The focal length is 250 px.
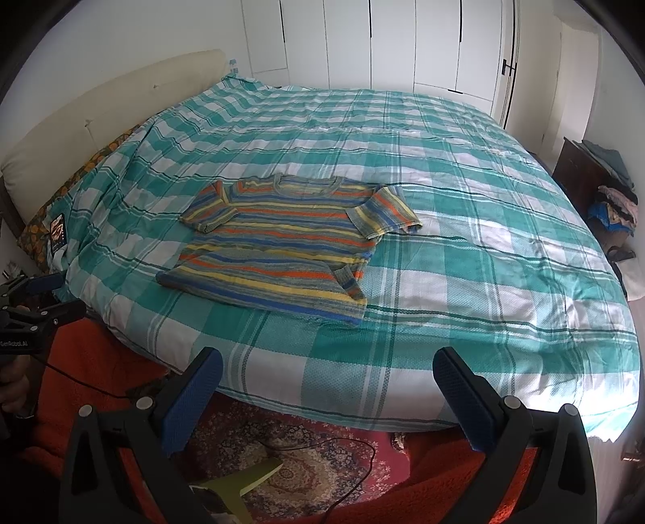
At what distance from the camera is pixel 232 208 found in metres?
0.53

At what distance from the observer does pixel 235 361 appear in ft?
0.97

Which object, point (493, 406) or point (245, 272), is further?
point (245, 272)

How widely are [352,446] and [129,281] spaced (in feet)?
2.33

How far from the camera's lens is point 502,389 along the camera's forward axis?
234 millimetres

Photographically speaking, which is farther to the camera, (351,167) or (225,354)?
(351,167)

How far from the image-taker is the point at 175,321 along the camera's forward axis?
34.4 centimetres

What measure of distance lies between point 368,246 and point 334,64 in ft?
7.28

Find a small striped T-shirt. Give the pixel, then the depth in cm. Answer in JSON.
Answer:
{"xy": [290, 242], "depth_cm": 43.9}

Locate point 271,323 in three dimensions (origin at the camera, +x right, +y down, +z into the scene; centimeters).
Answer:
(-7.5, 6.4, 33.4)

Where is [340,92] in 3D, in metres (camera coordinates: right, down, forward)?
(0.092, -1.157, 1.242)

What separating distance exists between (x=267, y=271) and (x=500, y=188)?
24.53 inches

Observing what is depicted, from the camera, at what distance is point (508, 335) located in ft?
0.94

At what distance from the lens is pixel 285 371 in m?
0.28

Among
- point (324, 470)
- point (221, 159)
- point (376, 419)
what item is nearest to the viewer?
point (376, 419)

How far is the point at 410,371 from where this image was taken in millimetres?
268

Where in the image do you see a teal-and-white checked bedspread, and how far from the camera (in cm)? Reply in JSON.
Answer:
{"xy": [464, 226], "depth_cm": 44.0}

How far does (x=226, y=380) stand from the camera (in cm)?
29.8

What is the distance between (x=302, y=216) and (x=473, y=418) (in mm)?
473
